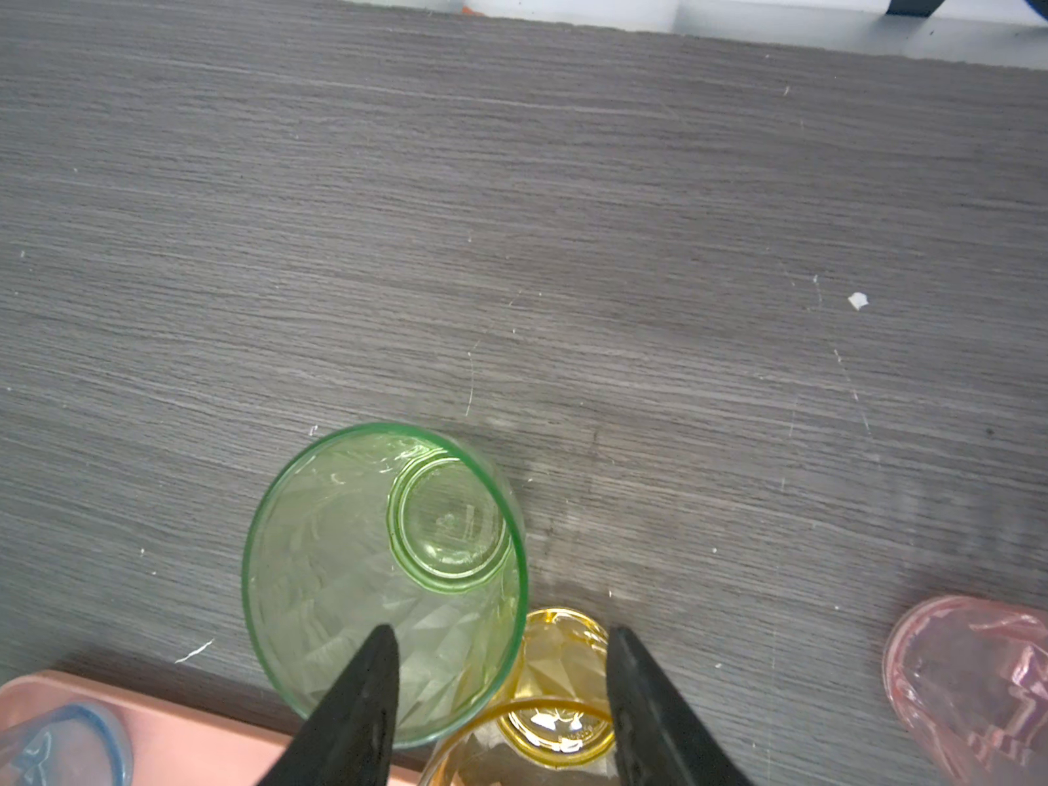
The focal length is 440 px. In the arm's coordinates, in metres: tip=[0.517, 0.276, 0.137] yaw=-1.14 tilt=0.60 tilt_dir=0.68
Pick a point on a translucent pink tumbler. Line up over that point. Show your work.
Translucent pink tumbler: pixel (1022, 694)
Spot straight below the gripper: (542, 538)
Offset right in the image ≈ 0.145 m
Offset up in the image ≈ -0.028 m
Image right, in the arm's axes = (cos(yaw), sin(yaw)) = (cos(-1.14), sin(-1.14)) = (0.418, -0.909)
Image up, in the arm's axes = (-sin(yaw), cos(yaw)) = (0.909, 0.418)
Move = offset right · image right + offset up · image up = 0.145 · (0.418, -0.909) + (-0.028) · (0.909, 0.418) = (0.035, -0.144) m
New position = tip + move = (0.517, 0.276) + (0.035, -0.144) = (0.552, 0.132) m
Length of the move = √(0.035² + (-0.144)²) = 0.148 m
Lined up to begin with (within 0.02 m)? 0.148 ≥ 0.02, so no
